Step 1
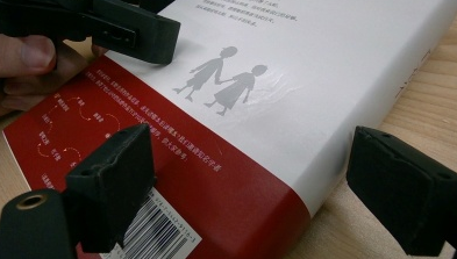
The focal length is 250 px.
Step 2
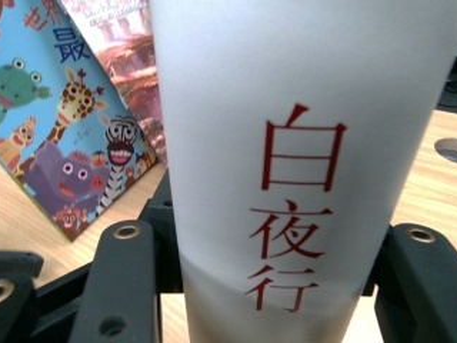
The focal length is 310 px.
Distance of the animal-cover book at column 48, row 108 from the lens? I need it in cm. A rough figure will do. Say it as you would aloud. twenty-six centimetres
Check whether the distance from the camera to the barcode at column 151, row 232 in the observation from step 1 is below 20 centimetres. yes
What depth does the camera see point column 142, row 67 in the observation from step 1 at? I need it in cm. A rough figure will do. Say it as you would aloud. fourteen centimetres
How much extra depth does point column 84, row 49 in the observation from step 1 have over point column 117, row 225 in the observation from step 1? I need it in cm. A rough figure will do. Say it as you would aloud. sixteen centimetres
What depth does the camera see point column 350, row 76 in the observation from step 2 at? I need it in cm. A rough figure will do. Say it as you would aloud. four centimetres
